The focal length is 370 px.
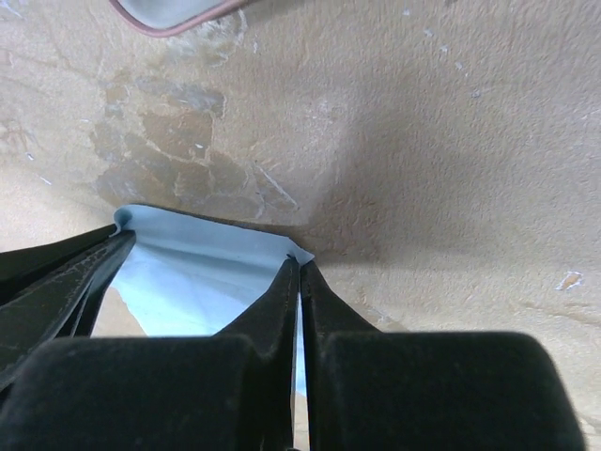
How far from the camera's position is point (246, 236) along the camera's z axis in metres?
0.153

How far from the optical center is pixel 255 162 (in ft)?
0.422

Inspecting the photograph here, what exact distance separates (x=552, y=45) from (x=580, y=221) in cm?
5.1

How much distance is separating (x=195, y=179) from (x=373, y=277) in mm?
80

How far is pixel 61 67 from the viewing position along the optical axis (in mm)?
128

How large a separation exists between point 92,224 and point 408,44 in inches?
6.80

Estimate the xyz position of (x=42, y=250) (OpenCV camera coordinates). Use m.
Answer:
(-0.097, 0.007, 0.134)

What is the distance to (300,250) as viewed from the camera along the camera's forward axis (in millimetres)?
145

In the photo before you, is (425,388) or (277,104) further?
(277,104)

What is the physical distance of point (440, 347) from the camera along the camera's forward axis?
1.39 inches

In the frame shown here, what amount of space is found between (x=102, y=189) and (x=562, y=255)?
0.598 ft

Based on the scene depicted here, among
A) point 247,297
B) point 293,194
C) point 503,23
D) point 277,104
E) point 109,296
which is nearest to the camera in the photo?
point 503,23

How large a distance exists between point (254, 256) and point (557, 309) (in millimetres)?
116

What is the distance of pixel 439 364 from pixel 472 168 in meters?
0.084

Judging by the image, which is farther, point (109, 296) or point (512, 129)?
point (109, 296)

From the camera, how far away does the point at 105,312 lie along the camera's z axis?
0.845ft

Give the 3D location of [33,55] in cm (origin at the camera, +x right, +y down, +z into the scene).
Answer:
(-9.7, -6.2, 12.9)

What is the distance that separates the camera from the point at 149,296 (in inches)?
8.46

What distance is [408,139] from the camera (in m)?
0.106

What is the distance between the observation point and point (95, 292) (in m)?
0.155

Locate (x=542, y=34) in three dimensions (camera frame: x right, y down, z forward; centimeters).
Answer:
(5.2, -4.3, 8.0)

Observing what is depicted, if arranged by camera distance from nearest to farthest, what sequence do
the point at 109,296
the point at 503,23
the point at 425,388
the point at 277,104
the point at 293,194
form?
the point at 425,388 < the point at 503,23 < the point at 277,104 < the point at 293,194 < the point at 109,296

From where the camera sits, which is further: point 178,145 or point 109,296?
point 109,296
